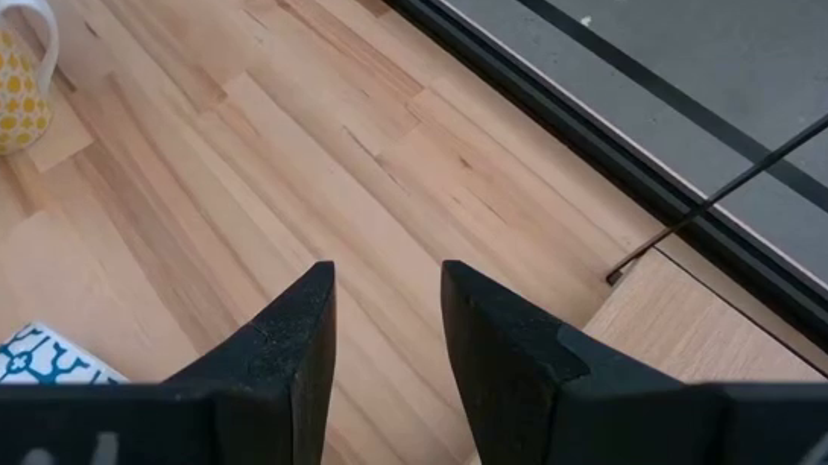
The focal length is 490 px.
<question>which direction does the black frame bar at x=751, y=262 need to be dragged to reach the blue-and-white patterned mug at x=38, y=359, right or left?</question>
<answer>left</answer>
<question>To get to the black frame bar at x=751, y=262, does the blue-and-white patterned mug at x=38, y=359 need to travel up or down in the frame?</question>
<answer>up</answer>
<question>Would a 78 millimetres advance along the gripper axis leave the fingertips short of the level of the black frame bar at x=751, y=262? (yes/no)</question>
<answer>yes</answer>
